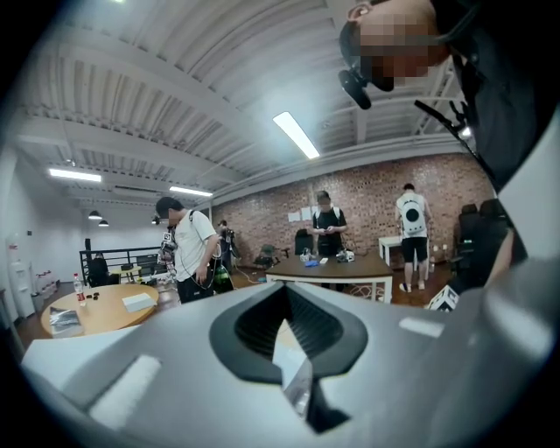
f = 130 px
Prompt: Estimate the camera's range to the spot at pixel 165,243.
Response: 0.84 m.

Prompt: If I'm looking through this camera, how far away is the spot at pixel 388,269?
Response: 0.85 m.

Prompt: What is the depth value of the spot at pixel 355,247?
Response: 2.58 m.

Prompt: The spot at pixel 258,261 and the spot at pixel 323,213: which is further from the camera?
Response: The spot at pixel 258,261.

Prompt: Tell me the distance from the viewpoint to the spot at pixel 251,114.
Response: 1.69 m.

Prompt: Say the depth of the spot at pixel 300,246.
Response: 2.94 m.

